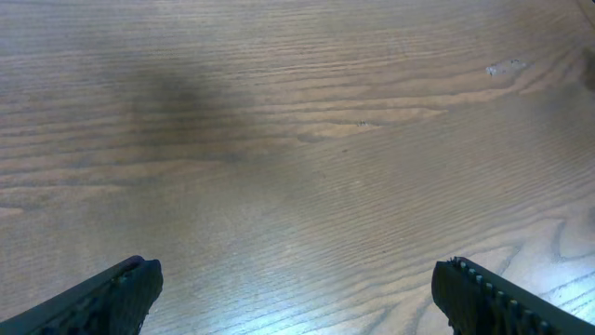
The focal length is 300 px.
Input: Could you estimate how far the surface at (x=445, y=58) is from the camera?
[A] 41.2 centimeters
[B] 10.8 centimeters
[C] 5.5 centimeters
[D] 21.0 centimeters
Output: A
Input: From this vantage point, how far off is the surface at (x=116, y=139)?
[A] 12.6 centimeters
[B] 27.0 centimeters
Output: B
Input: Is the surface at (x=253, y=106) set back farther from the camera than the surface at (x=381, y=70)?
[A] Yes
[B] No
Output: B
